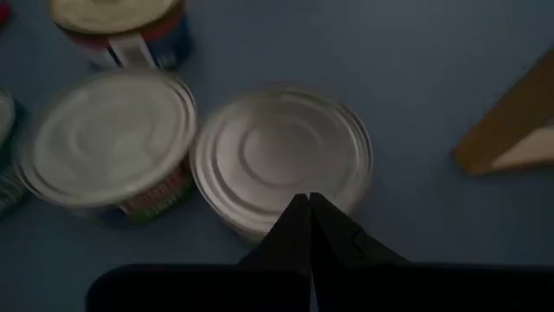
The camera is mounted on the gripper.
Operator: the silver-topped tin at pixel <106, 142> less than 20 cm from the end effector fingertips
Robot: yes
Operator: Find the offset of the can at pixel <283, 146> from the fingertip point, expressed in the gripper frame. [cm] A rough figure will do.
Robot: left: 1; up: 1; forward: 3
